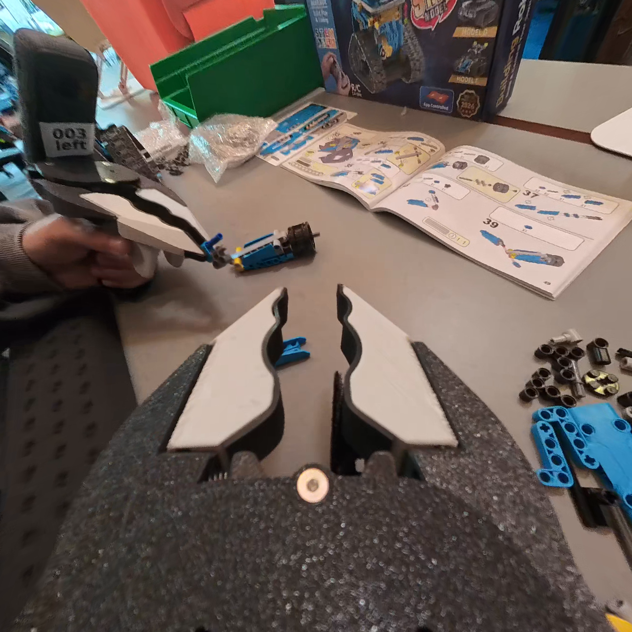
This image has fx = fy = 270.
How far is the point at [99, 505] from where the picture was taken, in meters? 0.052 meters
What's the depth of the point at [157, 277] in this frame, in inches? 12.4 inches
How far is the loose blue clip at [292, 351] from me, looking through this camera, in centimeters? 21.1 centimeters
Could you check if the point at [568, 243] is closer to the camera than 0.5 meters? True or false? true
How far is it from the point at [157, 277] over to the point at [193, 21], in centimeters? 56.7 centimeters
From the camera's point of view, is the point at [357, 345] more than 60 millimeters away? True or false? true
